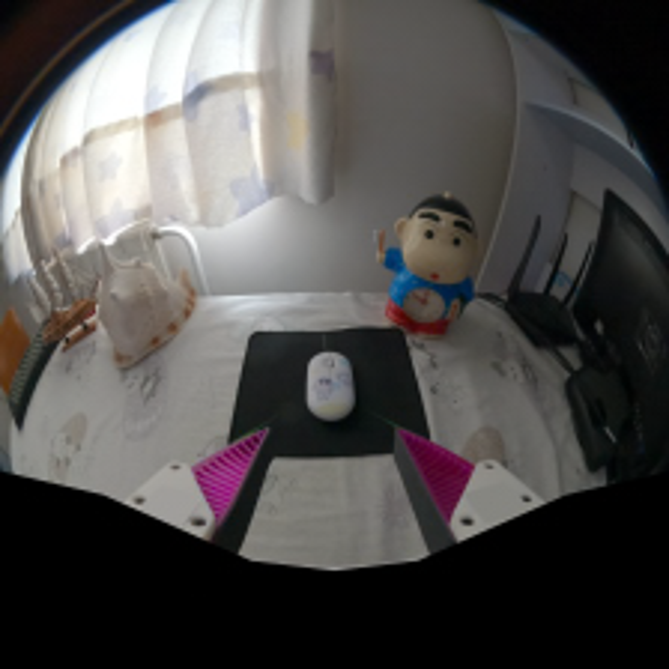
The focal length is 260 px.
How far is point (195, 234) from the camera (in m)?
0.603
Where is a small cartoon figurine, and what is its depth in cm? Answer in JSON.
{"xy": [431, 288], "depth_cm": 35.1}
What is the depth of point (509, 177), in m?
0.463
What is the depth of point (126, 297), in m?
0.294
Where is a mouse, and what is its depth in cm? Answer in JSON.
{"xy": [330, 392], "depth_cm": 31.0}
